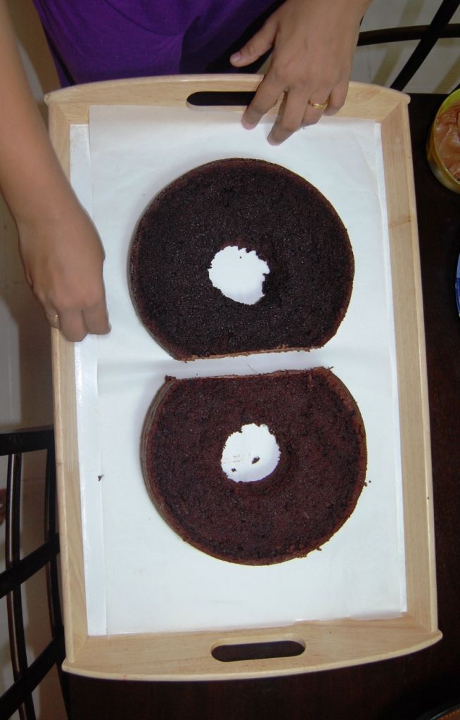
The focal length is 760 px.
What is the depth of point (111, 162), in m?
0.76
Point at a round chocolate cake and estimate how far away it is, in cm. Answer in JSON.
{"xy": [273, 498], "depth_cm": 76.3}
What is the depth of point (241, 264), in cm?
78.1
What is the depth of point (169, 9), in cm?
65.5
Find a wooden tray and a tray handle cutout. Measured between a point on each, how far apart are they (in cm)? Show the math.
Wooden tray: at (413, 443), depth ≈ 78.7 cm
Tray handle cutout: at (257, 650), depth ≈ 78.5 cm
Gap in the image plane ≈ 26.7 cm
Depth gap = 78.7 - 78.5 = 0.2 cm
Total distance = √(gap in the image plane² + depth gap²) = √(26.7² + 0.2²) = 26.7 cm
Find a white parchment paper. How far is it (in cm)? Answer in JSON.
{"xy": [140, 365], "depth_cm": 78.3}
